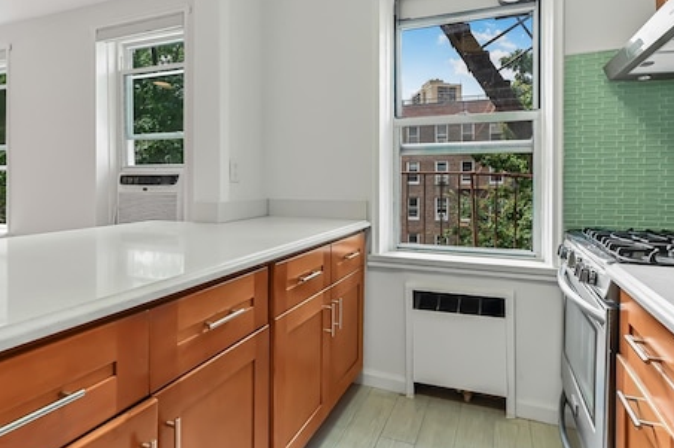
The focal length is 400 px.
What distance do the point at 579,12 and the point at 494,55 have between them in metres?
0.44

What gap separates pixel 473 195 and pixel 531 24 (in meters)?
0.95

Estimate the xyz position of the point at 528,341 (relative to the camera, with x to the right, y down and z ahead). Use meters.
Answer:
(0.92, 0.55, 1.96)

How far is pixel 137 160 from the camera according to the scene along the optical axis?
2.93 meters

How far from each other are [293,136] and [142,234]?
105 cm

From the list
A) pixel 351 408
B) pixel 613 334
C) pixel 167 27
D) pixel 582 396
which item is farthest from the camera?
pixel 167 27

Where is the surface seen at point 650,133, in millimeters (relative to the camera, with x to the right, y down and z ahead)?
(1366, -400, 1680)

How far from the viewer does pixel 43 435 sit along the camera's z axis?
0.71m

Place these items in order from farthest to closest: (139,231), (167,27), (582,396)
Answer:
1. (167,27)
2. (139,231)
3. (582,396)

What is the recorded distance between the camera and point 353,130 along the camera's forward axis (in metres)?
2.19

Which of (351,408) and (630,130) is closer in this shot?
(630,130)

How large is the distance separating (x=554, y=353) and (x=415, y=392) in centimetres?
72

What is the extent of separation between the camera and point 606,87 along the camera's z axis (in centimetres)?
172

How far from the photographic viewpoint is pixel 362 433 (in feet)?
6.14

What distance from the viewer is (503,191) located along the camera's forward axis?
217 centimetres

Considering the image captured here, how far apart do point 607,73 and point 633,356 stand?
1220 millimetres

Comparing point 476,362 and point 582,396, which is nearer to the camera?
point 582,396

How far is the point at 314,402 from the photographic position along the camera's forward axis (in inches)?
66.0

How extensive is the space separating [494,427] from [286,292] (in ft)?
4.08

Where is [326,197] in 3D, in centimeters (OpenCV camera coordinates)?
(-6, -17, 231)

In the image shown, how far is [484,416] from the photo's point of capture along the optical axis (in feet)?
6.57

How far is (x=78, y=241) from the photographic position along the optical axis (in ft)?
4.67

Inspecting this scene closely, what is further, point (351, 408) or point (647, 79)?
point (351, 408)
